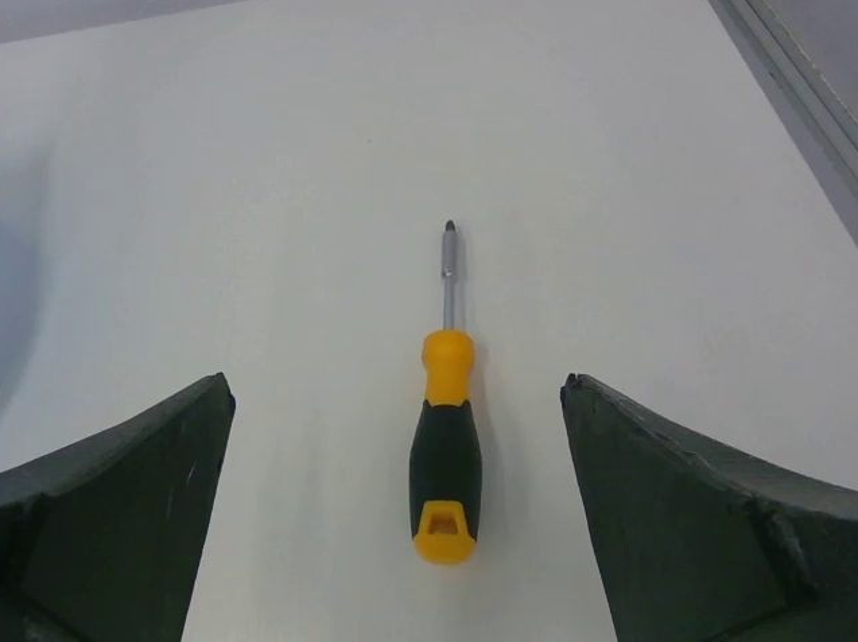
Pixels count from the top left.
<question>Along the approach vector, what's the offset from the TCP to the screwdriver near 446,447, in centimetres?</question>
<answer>About 3.4 centimetres.</answer>
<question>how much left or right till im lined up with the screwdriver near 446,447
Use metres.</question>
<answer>Probably 0.020 metres to the right.</answer>
